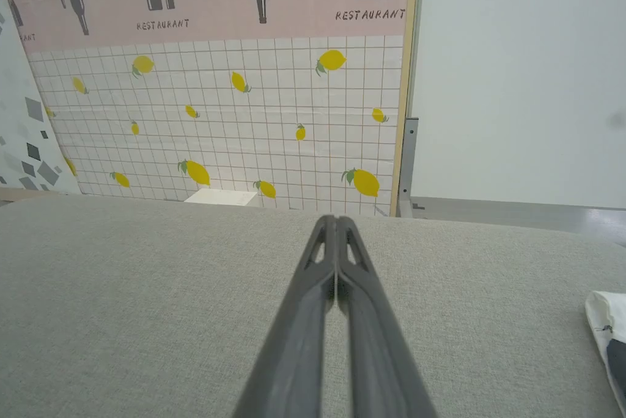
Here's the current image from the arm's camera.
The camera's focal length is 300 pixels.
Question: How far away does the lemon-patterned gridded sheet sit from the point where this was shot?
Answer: 36.5 inches.

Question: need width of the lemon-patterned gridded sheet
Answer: 18.8 inches.

